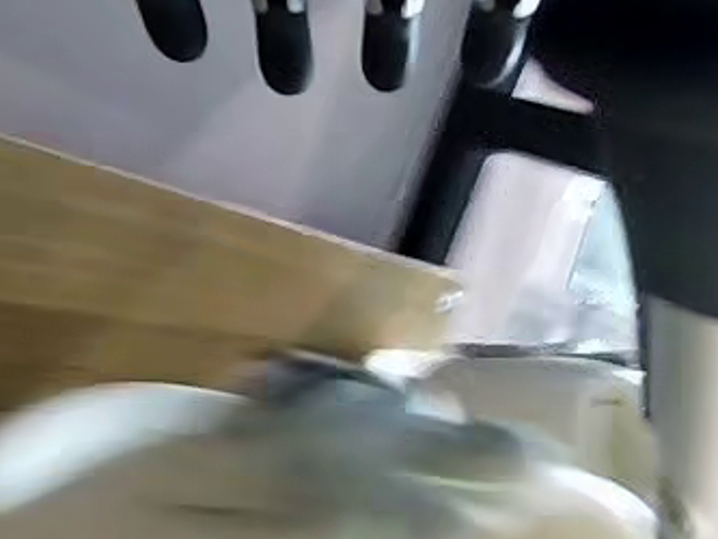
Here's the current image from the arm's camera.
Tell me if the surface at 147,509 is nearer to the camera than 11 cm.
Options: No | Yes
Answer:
No
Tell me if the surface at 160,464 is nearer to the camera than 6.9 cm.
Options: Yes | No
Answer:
No
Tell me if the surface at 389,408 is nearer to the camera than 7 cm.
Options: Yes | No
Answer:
No
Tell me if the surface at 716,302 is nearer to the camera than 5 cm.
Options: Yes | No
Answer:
No
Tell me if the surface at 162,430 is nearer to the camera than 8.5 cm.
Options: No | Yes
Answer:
No
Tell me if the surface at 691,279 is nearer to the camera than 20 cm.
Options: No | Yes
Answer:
Yes
